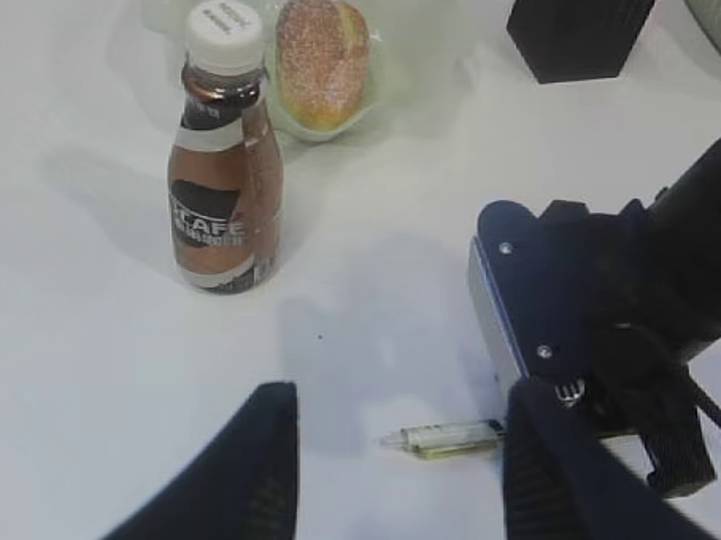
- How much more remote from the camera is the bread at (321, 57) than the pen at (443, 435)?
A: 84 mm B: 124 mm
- A
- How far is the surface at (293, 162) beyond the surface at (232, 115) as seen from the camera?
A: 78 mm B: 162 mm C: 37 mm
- B
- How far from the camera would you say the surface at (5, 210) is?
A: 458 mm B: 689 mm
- A
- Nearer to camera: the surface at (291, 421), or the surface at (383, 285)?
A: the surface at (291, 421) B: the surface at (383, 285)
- A
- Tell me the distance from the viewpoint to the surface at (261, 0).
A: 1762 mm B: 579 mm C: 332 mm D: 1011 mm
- B
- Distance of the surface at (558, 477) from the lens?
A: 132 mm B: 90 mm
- B
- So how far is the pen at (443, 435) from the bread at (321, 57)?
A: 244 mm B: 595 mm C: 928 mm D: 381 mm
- A
